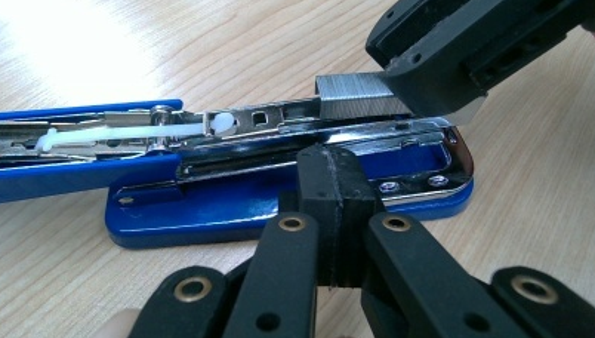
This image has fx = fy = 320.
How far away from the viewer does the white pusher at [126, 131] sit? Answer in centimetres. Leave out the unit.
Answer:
9.8
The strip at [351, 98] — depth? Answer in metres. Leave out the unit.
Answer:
0.097
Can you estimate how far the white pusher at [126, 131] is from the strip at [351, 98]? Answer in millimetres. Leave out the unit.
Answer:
70
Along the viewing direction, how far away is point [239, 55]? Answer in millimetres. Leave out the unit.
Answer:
172
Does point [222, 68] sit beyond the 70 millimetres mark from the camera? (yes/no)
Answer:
Yes
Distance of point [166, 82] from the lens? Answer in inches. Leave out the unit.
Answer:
6.2
